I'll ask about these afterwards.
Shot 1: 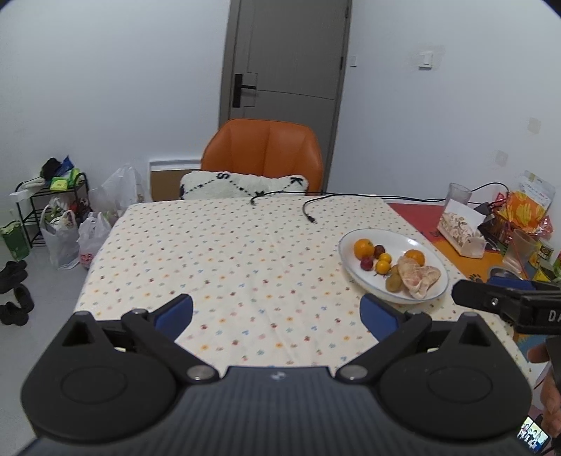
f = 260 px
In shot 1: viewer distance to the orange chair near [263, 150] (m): 1.03
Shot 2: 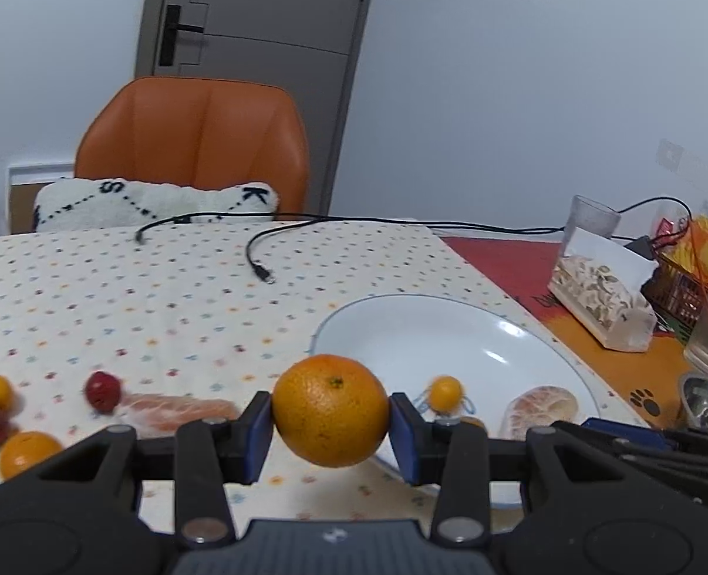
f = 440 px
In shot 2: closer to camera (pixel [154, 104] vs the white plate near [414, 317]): white plate near [414, 317]
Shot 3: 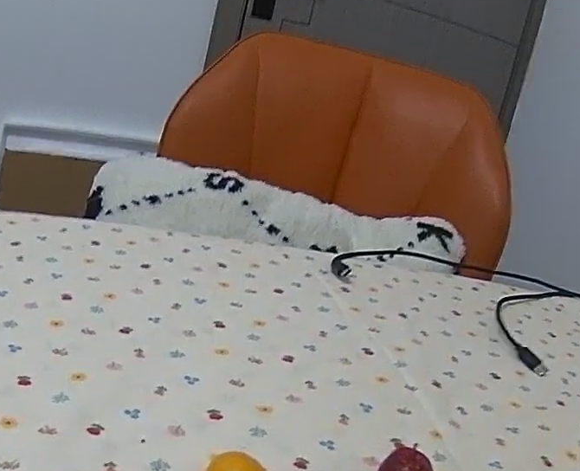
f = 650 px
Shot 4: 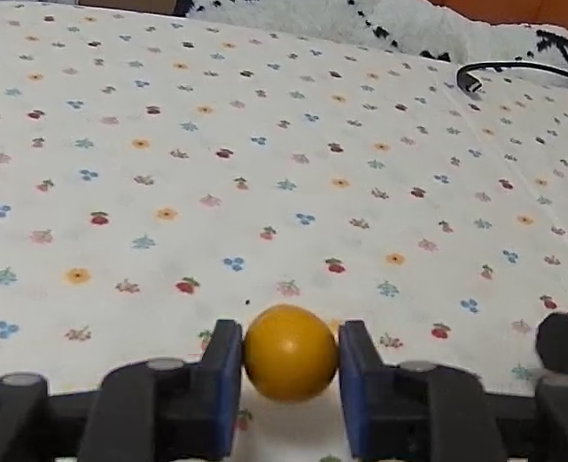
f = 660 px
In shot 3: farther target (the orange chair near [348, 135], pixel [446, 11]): pixel [446, 11]
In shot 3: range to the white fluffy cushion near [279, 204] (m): 0.81
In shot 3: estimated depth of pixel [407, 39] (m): 1.70
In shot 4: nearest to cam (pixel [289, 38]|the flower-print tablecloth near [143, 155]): flower-print tablecloth near [143, 155]
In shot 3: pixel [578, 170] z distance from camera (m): 1.51
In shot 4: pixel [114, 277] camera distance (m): 0.22
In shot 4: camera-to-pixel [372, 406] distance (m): 0.11
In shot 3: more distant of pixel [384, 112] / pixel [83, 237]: pixel [384, 112]
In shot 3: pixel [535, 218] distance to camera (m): 1.65
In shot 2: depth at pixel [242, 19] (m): 1.39
